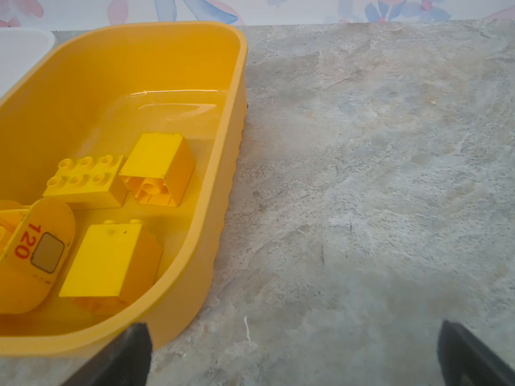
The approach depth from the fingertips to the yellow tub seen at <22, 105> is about 15.0 cm.
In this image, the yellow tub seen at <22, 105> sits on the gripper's left.
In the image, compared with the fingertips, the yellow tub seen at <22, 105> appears higher.
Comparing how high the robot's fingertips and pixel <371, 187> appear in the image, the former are lower.
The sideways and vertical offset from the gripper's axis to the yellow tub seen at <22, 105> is 18.9 cm to the left and 2.6 cm up.
